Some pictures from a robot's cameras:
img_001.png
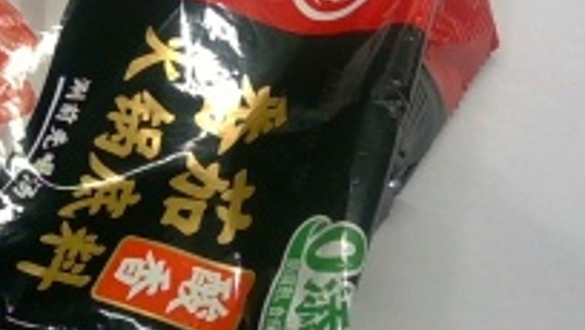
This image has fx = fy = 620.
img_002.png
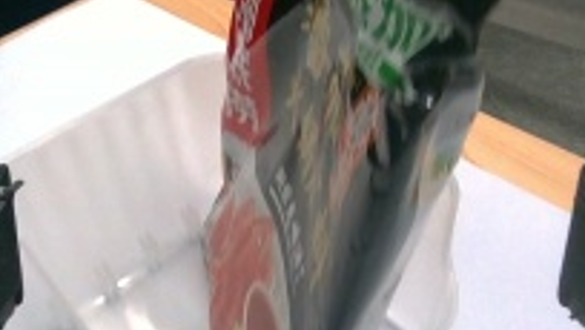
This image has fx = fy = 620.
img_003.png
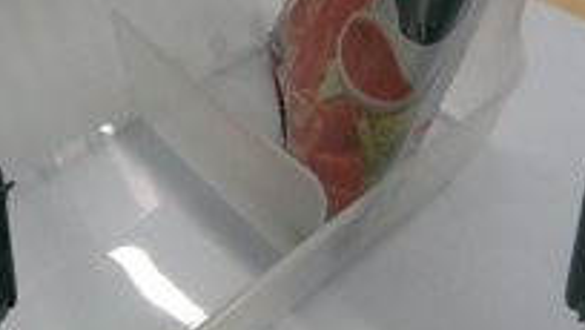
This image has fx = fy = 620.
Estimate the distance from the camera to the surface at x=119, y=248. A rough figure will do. Around 250 mm.
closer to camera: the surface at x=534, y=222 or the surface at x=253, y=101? The surface at x=534, y=222.
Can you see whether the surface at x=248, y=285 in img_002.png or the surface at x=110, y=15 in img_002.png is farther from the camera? The surface at x=110, y=15 in img_002.png.
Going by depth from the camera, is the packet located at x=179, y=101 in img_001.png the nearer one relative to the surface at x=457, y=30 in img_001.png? Yes.
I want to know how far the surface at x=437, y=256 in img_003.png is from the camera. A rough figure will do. Around 248 mm.
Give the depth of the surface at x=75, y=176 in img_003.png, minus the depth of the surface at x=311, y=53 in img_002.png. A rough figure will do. 105 mm.
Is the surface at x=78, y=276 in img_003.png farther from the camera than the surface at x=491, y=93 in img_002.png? No.
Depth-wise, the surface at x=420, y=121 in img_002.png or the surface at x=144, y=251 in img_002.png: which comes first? The surface at x=420, y=121 in img_002.png.
